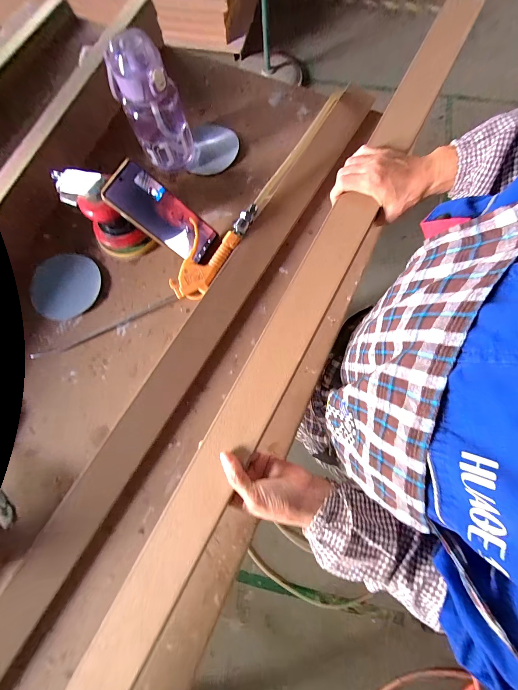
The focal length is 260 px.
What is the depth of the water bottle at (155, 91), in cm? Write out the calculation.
Endpoints: (118, 32), (184, 168)
Physical span ≈ 25.1 cm
Span in pixels = √((184 - 118)² + (168 - 32)²) = 151 px
Distance from the camera = focal length · physical span / span in pixels = 260 · 25.1 / 151 = 43.2 cm
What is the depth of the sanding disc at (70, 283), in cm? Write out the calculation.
Endpoints: (30, 286), (102, 286)
Physical span ≈ 12.3 cm
Span in pixels = 102 - 30 = 72 px
Distance from the camera = focal length · physical span / span in pixels = 260 · 12.3 / 72 = 44.4 cm
